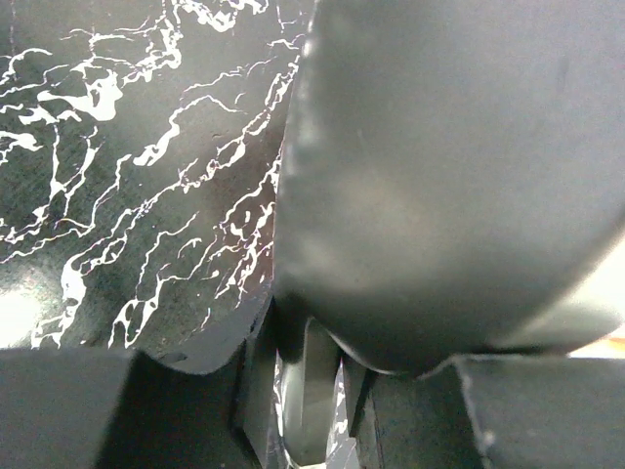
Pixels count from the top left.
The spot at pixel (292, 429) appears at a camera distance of 11.8 cm.
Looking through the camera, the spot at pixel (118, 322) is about 29.9 cm away.
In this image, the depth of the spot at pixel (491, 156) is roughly 4.9 cm.
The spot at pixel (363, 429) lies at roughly 9.2 cm from the camera.
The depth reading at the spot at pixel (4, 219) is 24.4 cm.
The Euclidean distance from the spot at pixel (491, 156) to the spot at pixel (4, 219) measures 29.7 cm.
